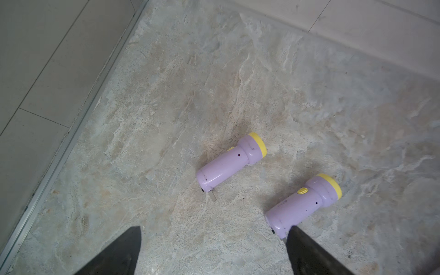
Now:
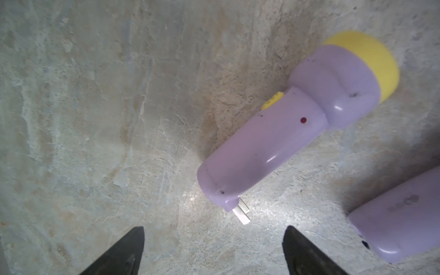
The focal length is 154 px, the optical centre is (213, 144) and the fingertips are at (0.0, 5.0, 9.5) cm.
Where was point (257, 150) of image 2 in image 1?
[222, 163]
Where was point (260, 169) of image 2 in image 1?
[223, 172]
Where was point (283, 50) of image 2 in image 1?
[237, 134]
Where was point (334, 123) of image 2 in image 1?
[250, 160]
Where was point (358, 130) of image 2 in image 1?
[266, 172]
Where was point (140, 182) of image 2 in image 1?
[160, 179]
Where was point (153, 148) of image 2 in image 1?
[174, 162]
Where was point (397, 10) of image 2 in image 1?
[274, 132]
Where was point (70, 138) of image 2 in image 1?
[133, 148]
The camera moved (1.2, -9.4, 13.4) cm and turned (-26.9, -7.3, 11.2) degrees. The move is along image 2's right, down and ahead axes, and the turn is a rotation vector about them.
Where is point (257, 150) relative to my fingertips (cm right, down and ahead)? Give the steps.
Match in image 1: (222, 163)
Lens distortion: small
Without the rotation = (222, 163) rotated by (26.9, 7.3, -11.2) degrees = (240, 84)
Disparity in y = 84 − 150 = -66 px
Pixels from centre = 84 − 144 = -60 px
Depth = (focal length × move down − pixels from centre × move ahead) ÷ disparity = (154 × (-9.4) − (-60) × 13.4) ÷ (-66) = (-1447.6 − (-804)) ÷ (-66) = -643.6 ÷ (-66) = 9.8 cm
Right of the camera = (x − centre x) × depth ÷ focal length = (257 − 213) × 9.8 ÷ 154 = 2.8 cm
Down from the camera = (y − centre y) × depth ÷ focal length = (150 − 144) × 9.8 ÷ 154 = 0.4 cm
Offset = (right, down, depth) − fingertips = (2.8, 0.4, 9.8) − (0.0, 5.0, 9.5) = (2.8, -4.6, 0.3) cm
Would the fingertips close on that exact spot? no
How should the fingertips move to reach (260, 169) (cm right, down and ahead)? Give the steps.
Match in image 1: (223, 172)
Lens distortion: small
Without the rotation = (223, 172) rotated by (26.9, 7.3, -11.2) degrees = (242, 94)
Disparity in y = 94 − 169 = -75 px
Pixels from centre = 94 − 144 = -50 px
Depth = (focal length × move down − pixels from centre × move ahead) ÷ disparity = (154 × (-9.4) − (-50) × 13.4) ÷ (-75) = (-1447.6 − (-670)) ÷ (-75) = -777.6 ÷ (-75) = 10.4 cm
Right of the camera = (x − centre x) × depth ÷ focal length = (260 − 213) × 10.4 ÷ 154 = 3.2 cm
Down from the camera = (y − centre y) × depth ÷ focal length = (169 − 144) × 10.4 ÷ 154 = 1.7 cm
Offset = (right, down, depth) − fingertips = (3.2, 1.7, 10.4) − (0.0, 5.0, 9.5) = (3.2, -3.3, 0.9) cm
Would the fingertips close on that exact spot? no
